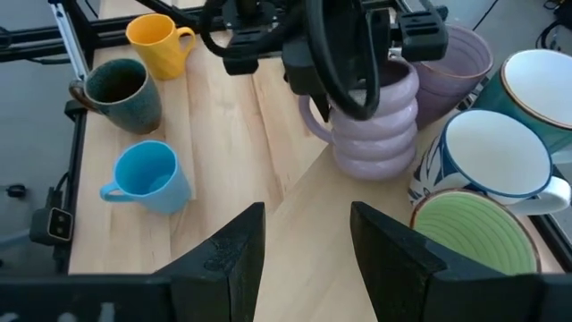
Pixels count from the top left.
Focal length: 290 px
- If objects in the photo were listed from top to bottom, which of the patterned white mug at column 496, row 153 or the green mug at column 469, row 234 would come earlier?
- The patterned white mug
- Suppose the gripper grabbed at its current spot and missed the patterned white mug at column 496, row 153; from the camera's view, was the patterned white mug at column 496, row 153 to the right or left of the miss?
- Right
- Cropping slivers off the image's lower edge, which object is lost sooner, the green mug at column 469, row 234 or the patterned white mug at column 496, row 153?
- The green mug
- Suppose a hand presses on the camera-view left side of the green mug at column 469, row 234 and shoves it sideways; will the green mug at column 469, row 234 go away from the gripper or toward the gripper?
- Away from the gripper
